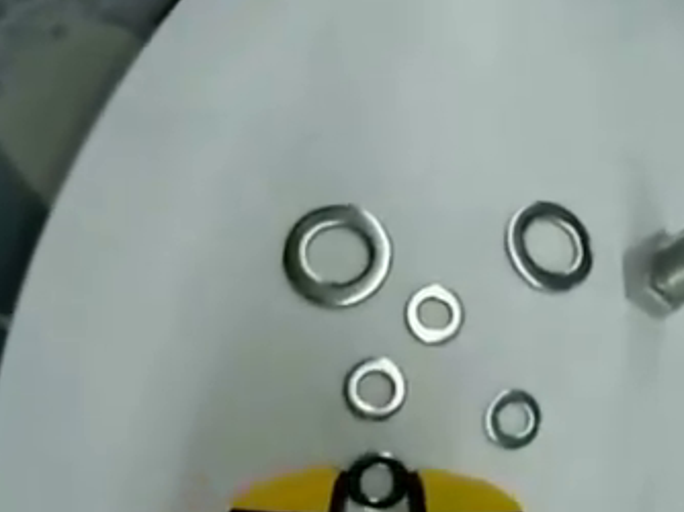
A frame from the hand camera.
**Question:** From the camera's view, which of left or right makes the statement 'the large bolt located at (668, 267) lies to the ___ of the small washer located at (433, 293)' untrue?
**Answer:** left

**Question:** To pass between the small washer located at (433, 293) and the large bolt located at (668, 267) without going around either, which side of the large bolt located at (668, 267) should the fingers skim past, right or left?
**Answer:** left

